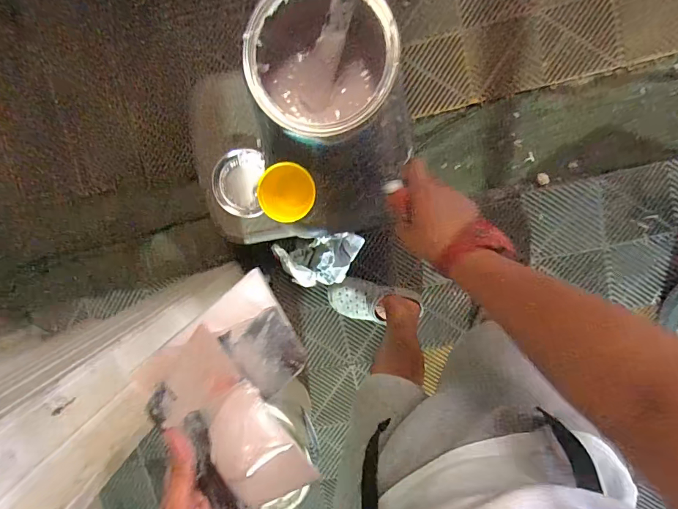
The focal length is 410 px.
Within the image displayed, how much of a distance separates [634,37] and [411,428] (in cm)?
122.8

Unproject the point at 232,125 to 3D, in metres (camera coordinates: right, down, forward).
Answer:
(-0.249, -0.299, 0.949)

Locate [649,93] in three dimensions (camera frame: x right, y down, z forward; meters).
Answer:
(0.873, -0.453, 1.216)

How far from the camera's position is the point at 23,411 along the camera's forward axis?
416 millimetres

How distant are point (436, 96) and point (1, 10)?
114.1 cm

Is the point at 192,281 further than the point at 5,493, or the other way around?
the point at 192,281

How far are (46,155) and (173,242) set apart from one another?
435mm

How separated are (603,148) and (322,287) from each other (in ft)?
3.062

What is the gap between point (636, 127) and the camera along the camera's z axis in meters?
1.245

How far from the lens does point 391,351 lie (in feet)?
3.269

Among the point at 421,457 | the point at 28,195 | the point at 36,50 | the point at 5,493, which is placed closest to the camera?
the point at 5,493

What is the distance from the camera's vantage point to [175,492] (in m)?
0.310

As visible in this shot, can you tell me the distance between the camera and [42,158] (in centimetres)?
118.1

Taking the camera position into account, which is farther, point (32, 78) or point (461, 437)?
point (32, 78)

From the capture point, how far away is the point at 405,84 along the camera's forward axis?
3.939 ft

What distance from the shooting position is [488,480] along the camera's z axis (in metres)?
0.478

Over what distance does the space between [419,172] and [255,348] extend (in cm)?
100.4

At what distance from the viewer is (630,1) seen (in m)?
1.144

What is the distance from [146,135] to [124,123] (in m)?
0.071

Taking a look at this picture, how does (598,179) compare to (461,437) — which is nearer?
(461,437)

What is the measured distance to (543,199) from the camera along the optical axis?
1248 millimetres

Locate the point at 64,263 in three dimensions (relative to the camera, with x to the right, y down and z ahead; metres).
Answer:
(-0.896, 0.029, 1.302)

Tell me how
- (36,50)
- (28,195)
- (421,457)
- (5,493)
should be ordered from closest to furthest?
1. (5,493)
2. (421,457)
3. (36,50)
4. (28,195)
